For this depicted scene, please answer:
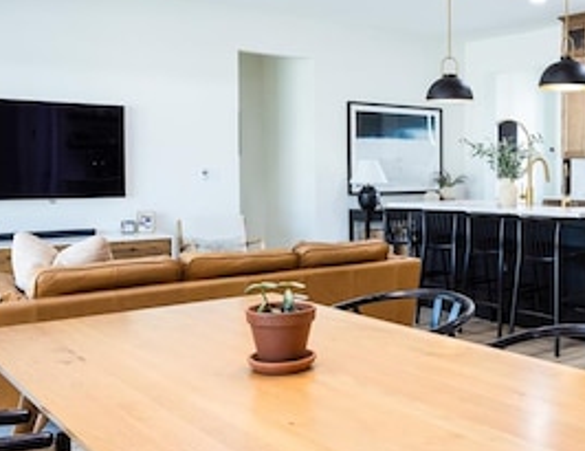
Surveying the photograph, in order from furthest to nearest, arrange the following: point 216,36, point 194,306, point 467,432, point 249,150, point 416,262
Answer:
point 249,150, point 216,36, point 416,262, point 194,306, point 467,432

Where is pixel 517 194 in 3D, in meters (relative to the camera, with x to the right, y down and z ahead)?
(1.77, -0.24, 5.55)

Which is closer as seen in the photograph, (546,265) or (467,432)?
(467,432)

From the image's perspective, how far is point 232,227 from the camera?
274 inches

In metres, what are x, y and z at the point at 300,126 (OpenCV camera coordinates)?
(0.10, -1.08, 7.81)

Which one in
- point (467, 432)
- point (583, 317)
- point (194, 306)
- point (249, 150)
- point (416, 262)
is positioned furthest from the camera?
point (249, 150)

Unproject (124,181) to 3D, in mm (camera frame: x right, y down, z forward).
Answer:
(-1470, -397, 6462)

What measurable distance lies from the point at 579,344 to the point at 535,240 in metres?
0.81

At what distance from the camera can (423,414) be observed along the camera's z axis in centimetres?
140

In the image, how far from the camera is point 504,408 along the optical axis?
1.42 metres

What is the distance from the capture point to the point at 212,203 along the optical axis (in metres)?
7.01

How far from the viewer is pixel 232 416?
1.41 m

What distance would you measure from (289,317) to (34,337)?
882 mm

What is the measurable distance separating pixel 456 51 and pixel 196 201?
154 inches

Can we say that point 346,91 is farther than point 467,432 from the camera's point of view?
Yes

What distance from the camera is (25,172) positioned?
5.99 meters

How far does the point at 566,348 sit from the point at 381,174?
11.3 ft

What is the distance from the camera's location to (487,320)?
5.67 metres

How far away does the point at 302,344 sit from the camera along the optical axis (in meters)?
1.72

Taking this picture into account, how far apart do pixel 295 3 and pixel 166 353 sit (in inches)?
219

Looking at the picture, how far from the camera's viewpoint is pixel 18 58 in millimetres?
5969

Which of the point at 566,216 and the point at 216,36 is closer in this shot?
the point at 566,216

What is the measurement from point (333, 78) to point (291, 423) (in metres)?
6.64
